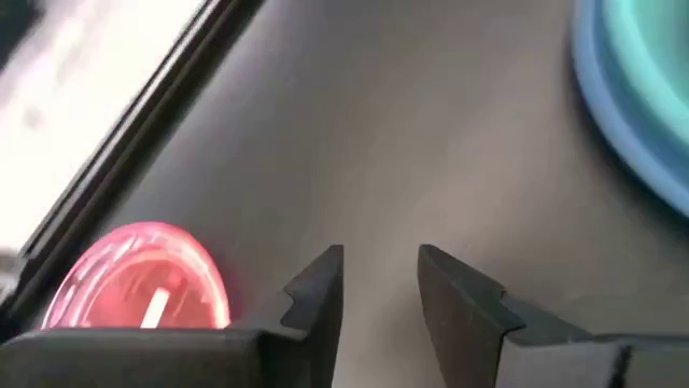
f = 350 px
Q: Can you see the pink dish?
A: yes
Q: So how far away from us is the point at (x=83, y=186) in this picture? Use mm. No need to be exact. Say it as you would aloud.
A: two hundred sixty-nine millimetres
